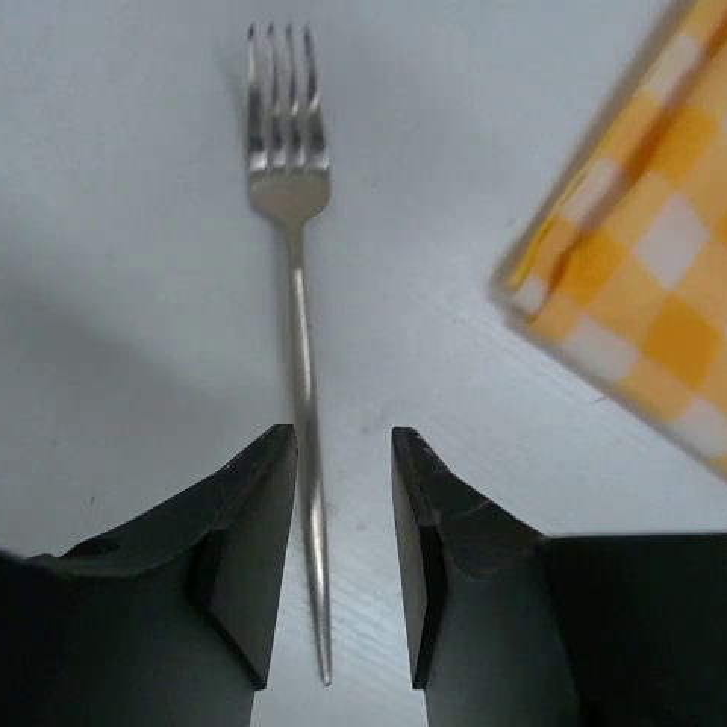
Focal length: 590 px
<question>To make the centring error on the cloth at (689, 271) worse, should the camera be rotated left or right? Return JSON.</question>
<answer>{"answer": "left"}</answer>
<question>Should someone behind the camera, looking the same way, grab the cloth at (689, 271) with their left or right hand if they want to reach across their body? Return JSON.</question>
<answer>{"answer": "left"}</answer>
